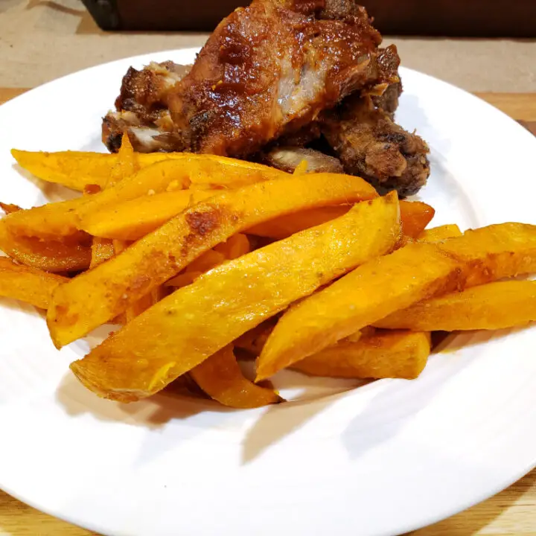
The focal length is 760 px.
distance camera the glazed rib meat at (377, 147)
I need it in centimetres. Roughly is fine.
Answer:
30
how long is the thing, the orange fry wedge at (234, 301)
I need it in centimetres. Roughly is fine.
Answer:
10
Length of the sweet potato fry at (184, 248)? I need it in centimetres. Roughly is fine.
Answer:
10
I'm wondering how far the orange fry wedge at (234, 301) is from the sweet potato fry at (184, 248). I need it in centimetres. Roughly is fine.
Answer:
2
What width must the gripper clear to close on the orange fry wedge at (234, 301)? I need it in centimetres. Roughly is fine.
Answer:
2
